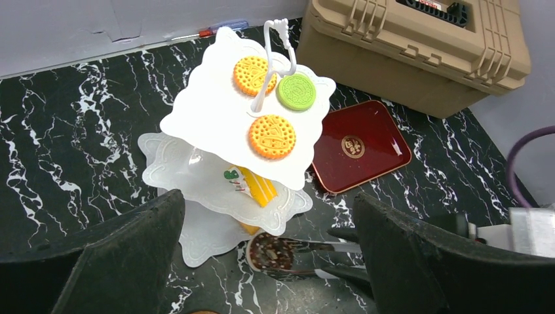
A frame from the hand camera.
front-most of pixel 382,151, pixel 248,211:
pixel 248,211
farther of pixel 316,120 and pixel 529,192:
pixel 529,192
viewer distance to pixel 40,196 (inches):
17.2
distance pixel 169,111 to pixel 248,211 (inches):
11.4
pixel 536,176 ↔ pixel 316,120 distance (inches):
29.1
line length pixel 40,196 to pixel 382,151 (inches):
25.6
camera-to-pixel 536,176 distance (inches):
28.3
